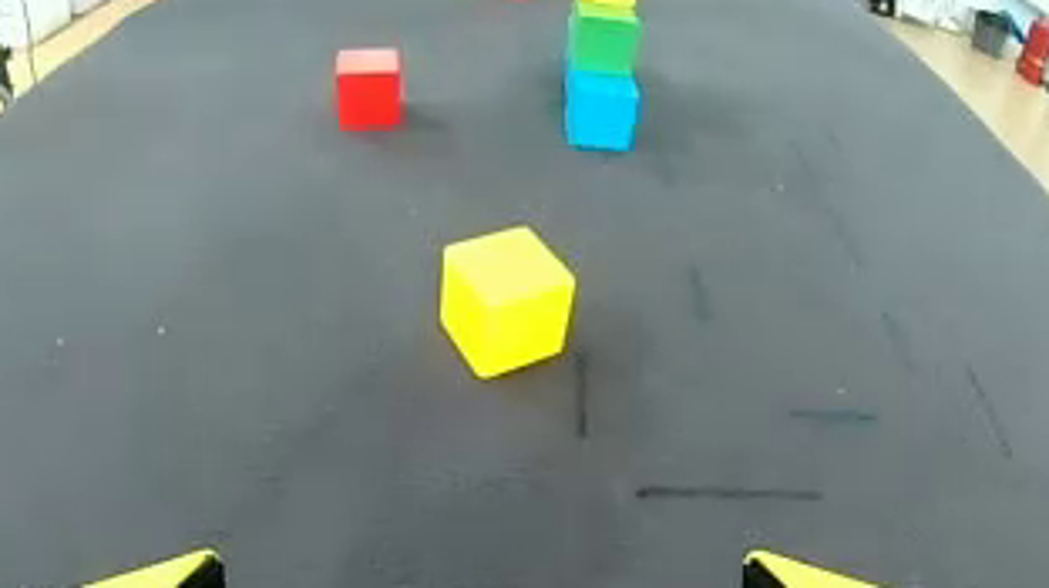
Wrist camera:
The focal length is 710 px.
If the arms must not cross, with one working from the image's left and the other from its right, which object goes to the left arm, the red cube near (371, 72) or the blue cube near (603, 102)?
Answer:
the red cube
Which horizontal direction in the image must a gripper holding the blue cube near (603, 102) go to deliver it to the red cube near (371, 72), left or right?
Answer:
left
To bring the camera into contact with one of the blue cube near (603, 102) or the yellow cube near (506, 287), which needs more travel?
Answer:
the blue cube
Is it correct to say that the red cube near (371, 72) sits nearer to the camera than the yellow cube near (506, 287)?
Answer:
no
